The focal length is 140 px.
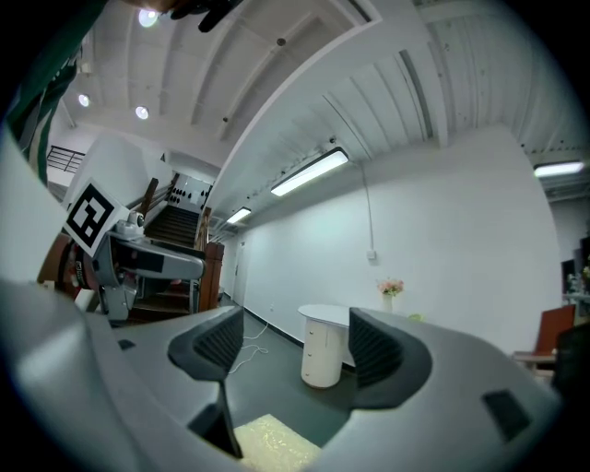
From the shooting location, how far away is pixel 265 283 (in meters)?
2.914

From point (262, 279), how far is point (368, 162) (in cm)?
305.0

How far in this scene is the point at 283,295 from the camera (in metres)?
2.386

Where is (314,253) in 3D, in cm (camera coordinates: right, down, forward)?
(28.2, 26.5, 205.3)

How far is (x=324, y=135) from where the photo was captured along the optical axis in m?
1.440

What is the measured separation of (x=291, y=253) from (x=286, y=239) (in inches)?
14.51

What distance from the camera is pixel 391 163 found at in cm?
143.3

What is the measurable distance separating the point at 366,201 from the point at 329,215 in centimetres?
57.2

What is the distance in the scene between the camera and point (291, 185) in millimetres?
1888

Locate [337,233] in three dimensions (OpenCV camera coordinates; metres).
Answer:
(0.564, -0.035, 1.827)

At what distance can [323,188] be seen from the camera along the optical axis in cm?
226.0

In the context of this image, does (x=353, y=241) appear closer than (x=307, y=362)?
No

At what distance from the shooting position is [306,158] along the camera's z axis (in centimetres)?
182.3

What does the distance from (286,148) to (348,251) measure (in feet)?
5.129

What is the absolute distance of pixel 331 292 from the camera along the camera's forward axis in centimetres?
167.2

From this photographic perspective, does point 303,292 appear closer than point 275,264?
Yes

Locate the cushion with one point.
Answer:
[267, 442]

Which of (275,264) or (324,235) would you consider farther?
(275,264)
